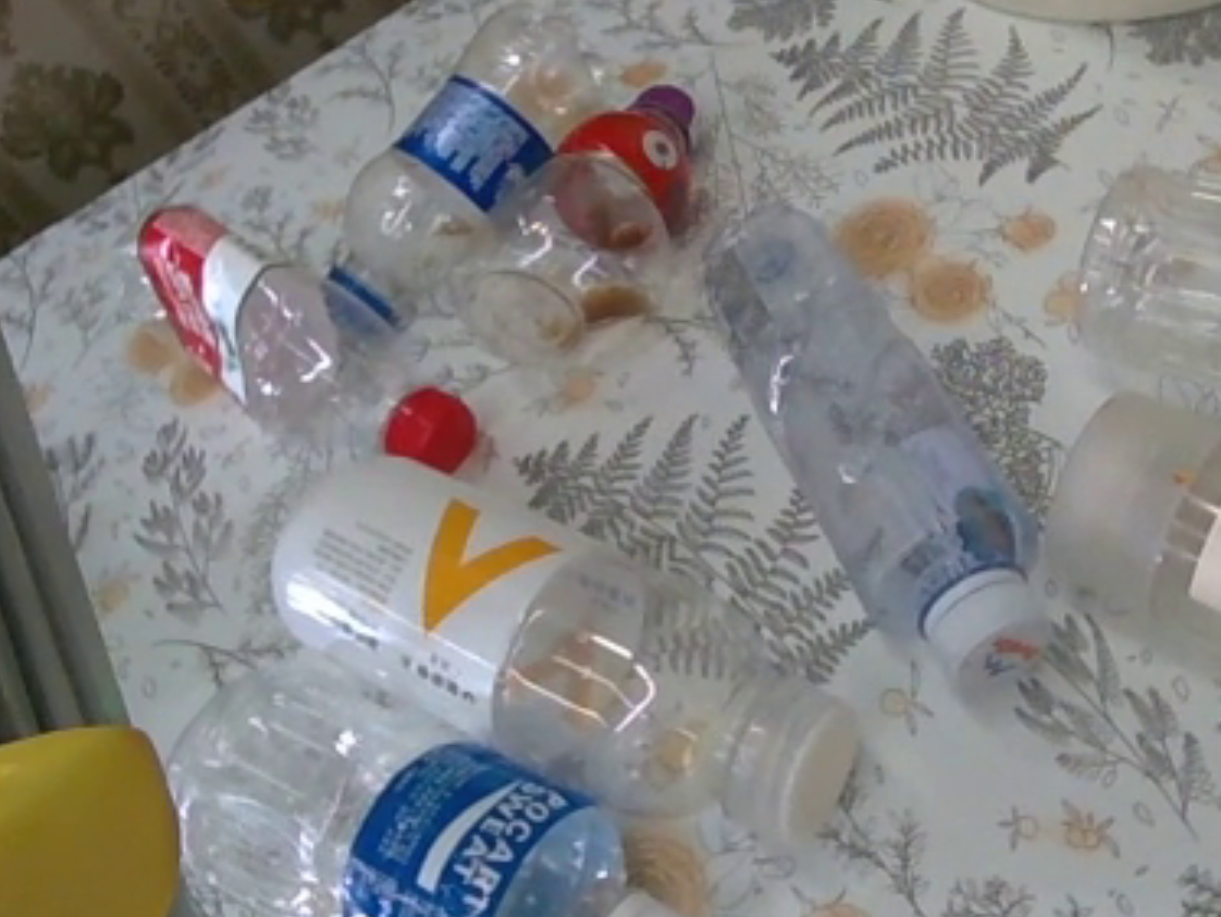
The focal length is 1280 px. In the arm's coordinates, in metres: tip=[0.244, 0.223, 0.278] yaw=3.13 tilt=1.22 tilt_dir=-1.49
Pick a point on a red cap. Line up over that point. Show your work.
Red cap: at (429, 432)
Spot straight below the gripper: below the image
Offset right in the image ≈ -0.191 m
Offset up in the image ≈ 0.246 m
Image right, in the arm's axes = (cos(yaw), sin(yaw)) = (cos(3.13), sin(3.13)) = (-1.000, 0.012)
Image up, in the arm's axes = (-sin(yaw), cos(yaw)) = (-0.012, -1.000)
Move = offset right × image right + offset up × image up = -0.191 × (-1.000, 0.012) + 0.246 × (-0.012, -1.000) = (0.188, -0.248) m
Goal = tip + move = (0.244, 0.223) + (0.188, -0.248) = (0.432, -0.025) m
Length of the move = √(0.188² + (-0.248)²) = 0.311 m
Lined up before the move (within 0.02 m)? 0.311 ≥ 0.02, so no
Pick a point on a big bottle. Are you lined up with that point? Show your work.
Big bottle: at (608, 673)
Spot straight below the gripper: below the image
Offset right in the image ≈ -0.103 m
Offset up in the image ≈ 0.128 m
Image right, in the arm's axes = (cos(yaw), sin(yaw)) = (cos(3.13), sin(3.13)) = (-1.000, 0.012)
Image up, in the arm's axes = (-sin(yaw), cos(yaw)) = (-0.012, -1.000)
Move = offset right × image right + offset up × image up = -0.103 × (-1.000, 0.012) + 0.128 × (-0.012, -1.000) = (0.101, -0.129) m
Goal = tip + move = (0.244, 0.223) + (0.101, -0.129) = (0.345, 0.094) m
Length of the move = √(0.101² + (-0.129)²) = 0.164 m
Lined up (within 0.02 m)? 0.164 ≥ 0.02, so no
